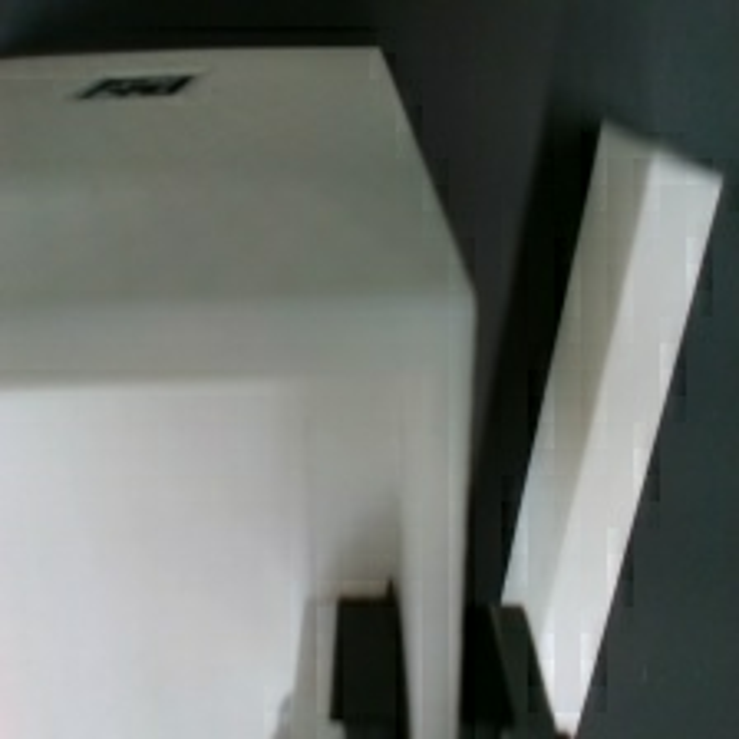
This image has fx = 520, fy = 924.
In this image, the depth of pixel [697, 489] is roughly 0.200 m.
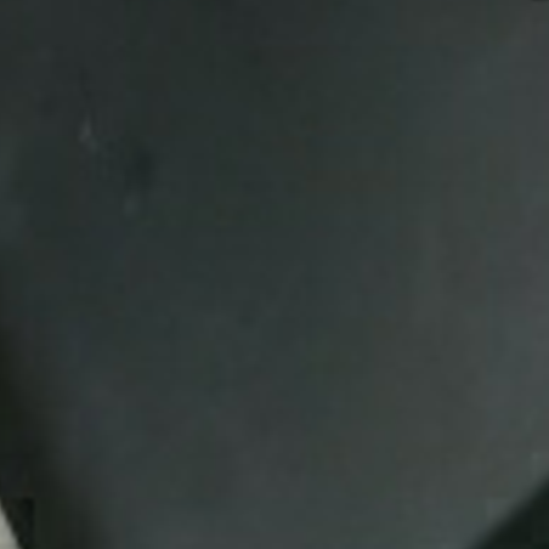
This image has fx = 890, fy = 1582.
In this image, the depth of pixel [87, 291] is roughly 0.237 m.
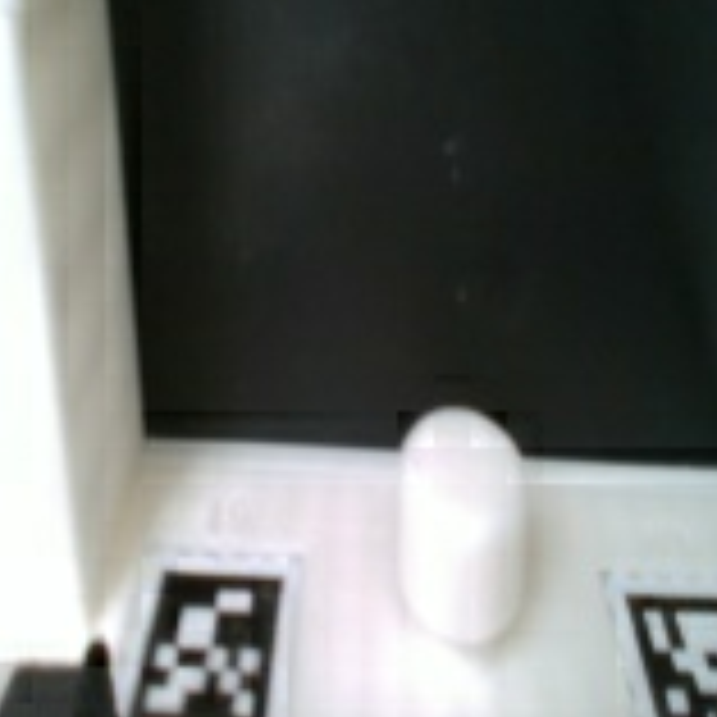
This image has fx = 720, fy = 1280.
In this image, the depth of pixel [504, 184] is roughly 0.120 m.
